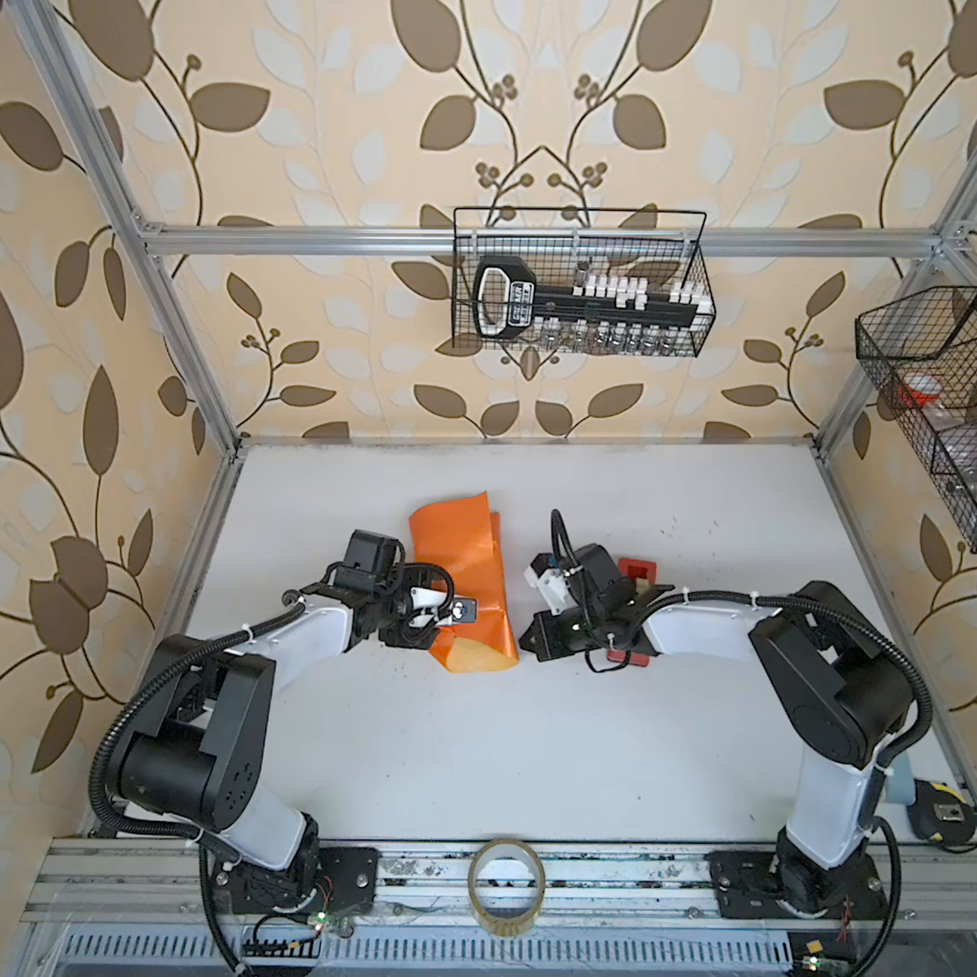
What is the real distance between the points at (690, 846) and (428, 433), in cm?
82.2
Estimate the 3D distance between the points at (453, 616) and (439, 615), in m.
0.021
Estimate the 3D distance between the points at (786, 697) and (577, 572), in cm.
30.0
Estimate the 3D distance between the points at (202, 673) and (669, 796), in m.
0.617
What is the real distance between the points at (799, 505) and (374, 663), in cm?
78.9
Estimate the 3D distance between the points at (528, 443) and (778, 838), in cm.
79.0
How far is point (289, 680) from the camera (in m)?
0.567
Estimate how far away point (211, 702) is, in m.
0.505
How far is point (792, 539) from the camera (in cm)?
107.7
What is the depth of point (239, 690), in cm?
46.7
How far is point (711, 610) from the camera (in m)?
0.625
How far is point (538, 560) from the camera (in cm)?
90.2
